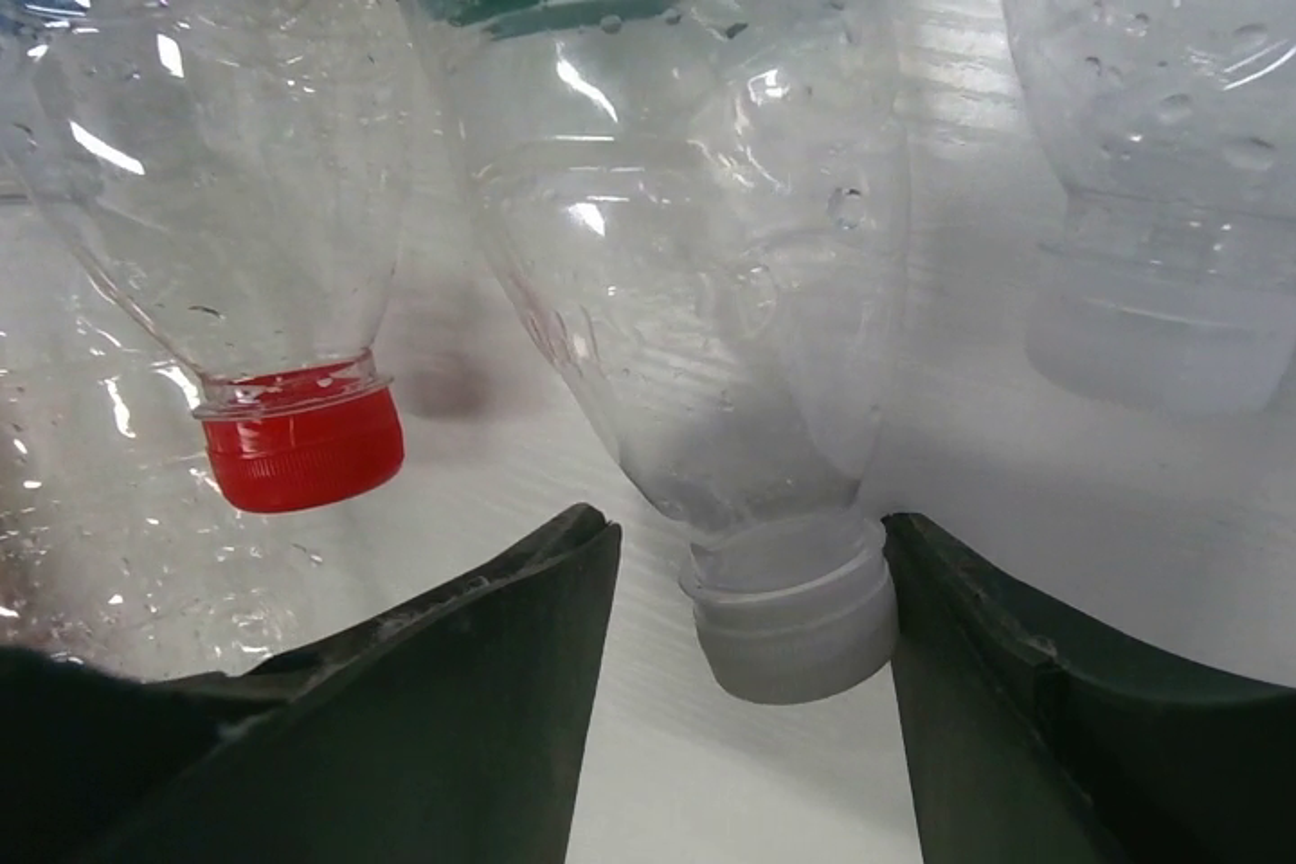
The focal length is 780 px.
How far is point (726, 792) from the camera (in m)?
0.184
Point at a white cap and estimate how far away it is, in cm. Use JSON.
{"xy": [1152, 342], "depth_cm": 9.6}
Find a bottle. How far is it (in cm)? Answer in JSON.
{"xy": [681, 139], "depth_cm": 9.1}
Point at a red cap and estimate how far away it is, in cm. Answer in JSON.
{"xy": [299, 459], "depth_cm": 13.8}
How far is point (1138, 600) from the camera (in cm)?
14.2
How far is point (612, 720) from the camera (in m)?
0.188
